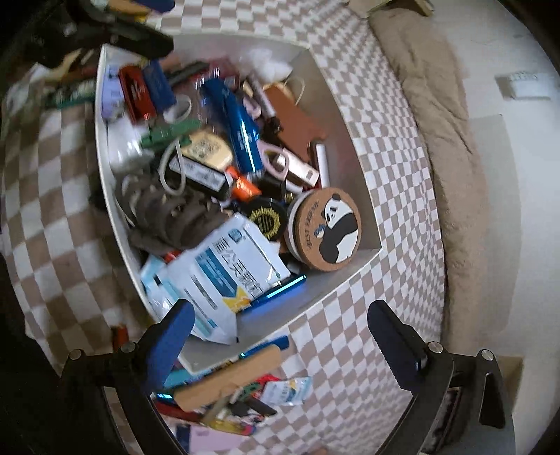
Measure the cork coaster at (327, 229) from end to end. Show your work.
Real span ~ 9.4 cm
Opposite edges: (327, 188), (327, 271)
Span in the image = 271 - 188 = 83 px
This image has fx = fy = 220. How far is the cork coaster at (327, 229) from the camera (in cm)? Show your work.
Depth = focal length * real span / span in the image = 220 * 9.4 / 83 = 24.9 cm
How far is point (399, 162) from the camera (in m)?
0.513
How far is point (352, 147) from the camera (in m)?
0.240
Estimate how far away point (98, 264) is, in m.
0.174
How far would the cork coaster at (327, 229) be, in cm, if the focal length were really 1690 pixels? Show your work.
Depth = focal length * real span / span in the image = 1690 * 9.4 / 83 = 191.4 cm
